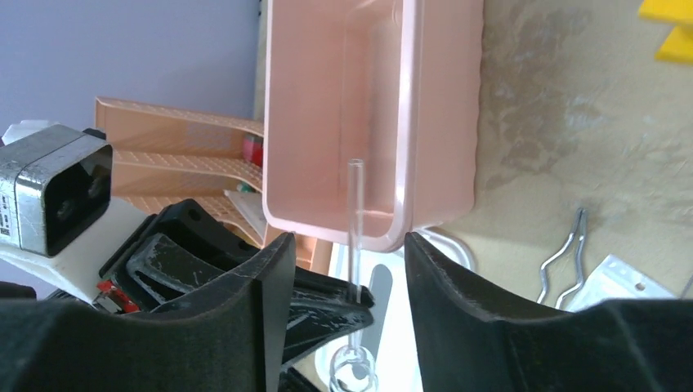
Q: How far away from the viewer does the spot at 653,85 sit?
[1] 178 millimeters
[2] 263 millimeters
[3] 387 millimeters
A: 2
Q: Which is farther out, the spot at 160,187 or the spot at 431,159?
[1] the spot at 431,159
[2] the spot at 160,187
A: 2
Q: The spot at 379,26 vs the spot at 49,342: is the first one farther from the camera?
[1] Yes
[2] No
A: 1
